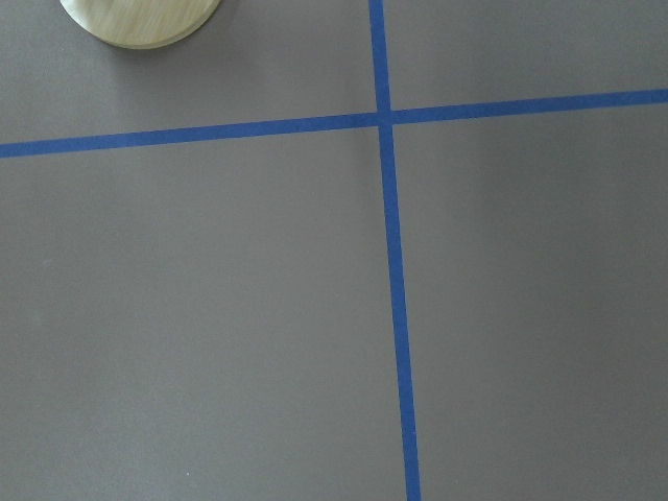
(1) Let me know the depth of the spot at pixel (591, 416). (Unit: cm) Roughly is fine.
Solution: 34
(2) what is distance of the spot at pixel (386, 93) to the camera
(Unit: cm) Roughly is fine.
Solution: 35
(3) Where along the depth axis is the spot at pixel (30, 199), counting from the camera? (Unit: cm) Roughly is fine.
Solution: 35
(4) Estimate the distance that separates the spot at pixel (52, 288) and the spot at pixel (544, 246). (Unit: cm) Roughly is fine.
Solution: 36
(5) Estimate depth: the spot at pixel (544, 246). (Unit: cm) Roughly is fine.
Solution: 34
